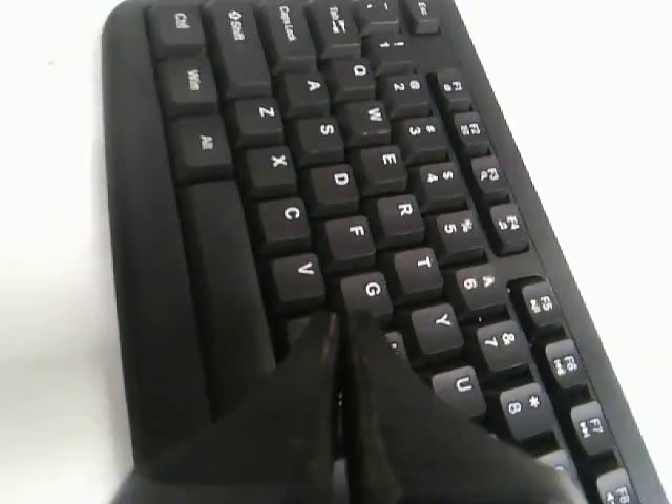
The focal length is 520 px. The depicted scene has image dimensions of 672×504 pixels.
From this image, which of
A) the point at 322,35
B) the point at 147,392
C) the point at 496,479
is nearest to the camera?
the point at 496,479

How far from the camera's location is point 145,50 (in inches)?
7.03

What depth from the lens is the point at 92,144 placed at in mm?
177

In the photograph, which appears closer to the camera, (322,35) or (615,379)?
(615,379)

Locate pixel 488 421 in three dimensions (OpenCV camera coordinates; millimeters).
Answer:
(45, 56, 152)

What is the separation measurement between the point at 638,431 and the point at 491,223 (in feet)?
0.26

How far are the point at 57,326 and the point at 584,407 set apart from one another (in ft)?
0.52

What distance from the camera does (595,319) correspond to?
196 millimetres

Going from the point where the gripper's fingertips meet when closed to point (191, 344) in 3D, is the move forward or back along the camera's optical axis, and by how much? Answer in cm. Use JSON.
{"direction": "forward", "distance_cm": 2.4}

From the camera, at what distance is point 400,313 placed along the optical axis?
6.27 inches

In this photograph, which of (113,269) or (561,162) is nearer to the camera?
(113,269)

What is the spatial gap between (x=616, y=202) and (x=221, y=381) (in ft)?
0.58

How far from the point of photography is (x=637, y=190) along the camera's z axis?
0.741 ft

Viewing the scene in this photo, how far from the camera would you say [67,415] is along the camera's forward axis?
0.14 m

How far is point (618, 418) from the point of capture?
0.532 ft

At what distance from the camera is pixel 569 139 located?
228 mm

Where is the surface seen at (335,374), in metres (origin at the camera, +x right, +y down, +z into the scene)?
(0.000, 0.026, 0.093)

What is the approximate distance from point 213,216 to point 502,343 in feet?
0.32

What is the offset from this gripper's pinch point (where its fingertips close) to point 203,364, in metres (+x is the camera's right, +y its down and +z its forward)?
(-0.038, 0.003, 0.023)

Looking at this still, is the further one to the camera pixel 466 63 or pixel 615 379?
pixel 466 63

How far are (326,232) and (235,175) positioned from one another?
0.114 ft

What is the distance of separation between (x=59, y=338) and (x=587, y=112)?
9.01 inches

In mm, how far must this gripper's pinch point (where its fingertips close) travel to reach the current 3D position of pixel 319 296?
37

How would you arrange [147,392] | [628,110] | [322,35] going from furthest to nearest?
[628,110], [322,35], [147,392]

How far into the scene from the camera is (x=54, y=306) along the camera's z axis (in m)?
0.15

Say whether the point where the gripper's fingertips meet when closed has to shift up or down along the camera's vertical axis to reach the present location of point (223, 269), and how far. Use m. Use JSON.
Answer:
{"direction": "up", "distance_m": 0.022}

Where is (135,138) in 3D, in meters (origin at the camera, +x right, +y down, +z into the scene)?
(-0.064, -0.030, 0.166)
